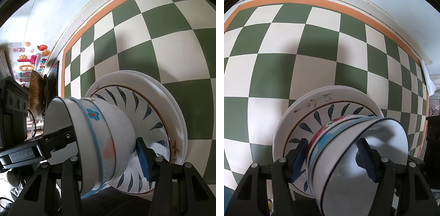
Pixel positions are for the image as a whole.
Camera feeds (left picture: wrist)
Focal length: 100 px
the spot at pixel (x=77, y=187) depth (from camera) (centimeters)	5
depth to the spot at pixel (x=51, y=56) (centimeters)	49
range delta the spot at pixel (x=71, y=71) minus the bowls located at (x=103, y=137) (centimeters)	26
less depth (the spot at pixel (x=120, y=187) vs the spot at pixel (x=163, y=136))	spot at pixel (x=163, y=136)
